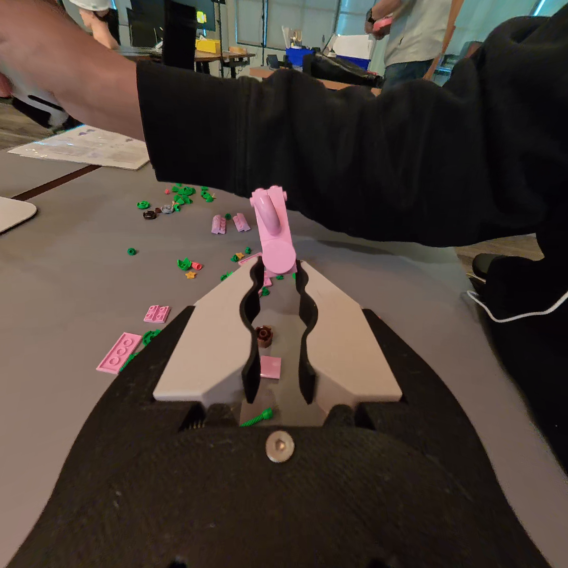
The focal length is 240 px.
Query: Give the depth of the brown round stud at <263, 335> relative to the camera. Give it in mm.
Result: That's 197 mm.
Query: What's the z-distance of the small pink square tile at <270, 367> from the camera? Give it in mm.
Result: Maybe 184 mm.
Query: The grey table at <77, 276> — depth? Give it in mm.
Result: Looks like 234 mm.
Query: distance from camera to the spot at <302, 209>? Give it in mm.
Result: It's about 257 mm away.
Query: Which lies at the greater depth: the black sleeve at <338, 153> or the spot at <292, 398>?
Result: The farther one is the black sleeve at <338, 153>.
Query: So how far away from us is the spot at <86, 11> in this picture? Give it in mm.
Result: It's 1826 mm away.
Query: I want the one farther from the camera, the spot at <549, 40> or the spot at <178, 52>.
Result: The spot at <178, 52>, by depth.
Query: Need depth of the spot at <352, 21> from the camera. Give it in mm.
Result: Somewhere near 4950 mm.
